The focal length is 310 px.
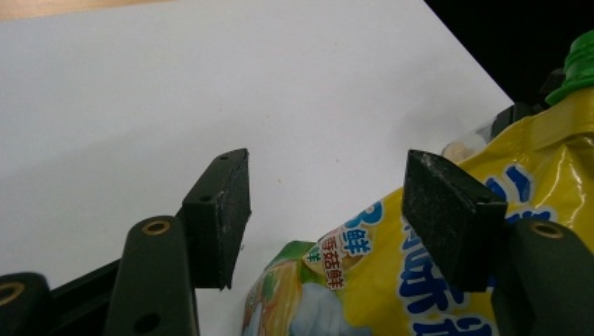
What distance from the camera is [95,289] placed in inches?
2.53

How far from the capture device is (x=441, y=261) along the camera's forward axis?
76 mm

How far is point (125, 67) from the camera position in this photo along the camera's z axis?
21.3 cm

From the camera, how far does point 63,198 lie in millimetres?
162

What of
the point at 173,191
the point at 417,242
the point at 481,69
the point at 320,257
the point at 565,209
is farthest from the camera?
the point at 481,69

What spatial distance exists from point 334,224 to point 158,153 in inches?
5.34

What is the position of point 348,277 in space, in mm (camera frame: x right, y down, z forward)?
(20, 44, 122)

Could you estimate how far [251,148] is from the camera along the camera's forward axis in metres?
0.231

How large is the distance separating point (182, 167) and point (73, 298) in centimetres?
14.4

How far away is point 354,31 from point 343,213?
24.8cm

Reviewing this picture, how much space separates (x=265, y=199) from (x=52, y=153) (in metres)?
0.128

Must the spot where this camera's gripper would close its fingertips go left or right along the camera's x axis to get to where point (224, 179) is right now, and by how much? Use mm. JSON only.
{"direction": "left", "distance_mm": 30}

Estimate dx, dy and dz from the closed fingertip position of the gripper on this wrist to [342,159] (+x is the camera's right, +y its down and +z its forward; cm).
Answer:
(3.1, -1.0, 16.0)

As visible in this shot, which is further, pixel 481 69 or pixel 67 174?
pixel 481 69

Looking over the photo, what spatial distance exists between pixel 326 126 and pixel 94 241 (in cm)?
19.7

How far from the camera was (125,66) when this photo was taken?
214mm

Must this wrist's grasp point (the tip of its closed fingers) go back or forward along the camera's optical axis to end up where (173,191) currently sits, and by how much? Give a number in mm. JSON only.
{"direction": "forward", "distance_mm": 79}

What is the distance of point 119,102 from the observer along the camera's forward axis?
200 millimetres

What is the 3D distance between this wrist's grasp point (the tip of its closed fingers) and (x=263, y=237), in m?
0.108

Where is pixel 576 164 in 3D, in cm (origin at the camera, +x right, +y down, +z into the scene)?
(7.6, -0.1, 8.2)

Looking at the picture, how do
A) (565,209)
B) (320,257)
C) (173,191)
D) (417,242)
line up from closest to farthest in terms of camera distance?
1. (565,209)
2. (417,242)
3. (320,257)
4. (173,191)

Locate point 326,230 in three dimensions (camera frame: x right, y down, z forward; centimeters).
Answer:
(2.3, 4.7, 23.0)

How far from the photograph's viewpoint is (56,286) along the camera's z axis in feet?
0.474

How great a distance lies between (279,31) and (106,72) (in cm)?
17.0

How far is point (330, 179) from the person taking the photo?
25.4 centimetres

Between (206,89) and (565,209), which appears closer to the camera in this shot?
(565,209)

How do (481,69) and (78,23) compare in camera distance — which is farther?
(481,69)
